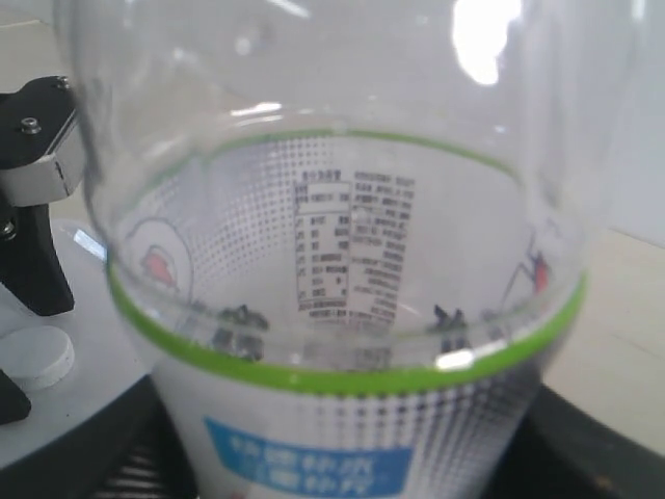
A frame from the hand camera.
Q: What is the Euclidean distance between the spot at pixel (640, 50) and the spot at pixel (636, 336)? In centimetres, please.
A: about 21.0 centimetres
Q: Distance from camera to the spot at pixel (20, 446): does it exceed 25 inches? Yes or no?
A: no
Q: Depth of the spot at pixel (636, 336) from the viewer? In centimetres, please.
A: about 36.3 centimetres
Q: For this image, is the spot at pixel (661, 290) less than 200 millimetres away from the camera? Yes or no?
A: no
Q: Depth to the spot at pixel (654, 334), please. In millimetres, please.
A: about 366 millimetres
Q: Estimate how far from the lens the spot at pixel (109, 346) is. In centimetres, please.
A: about 33.0 centimetres
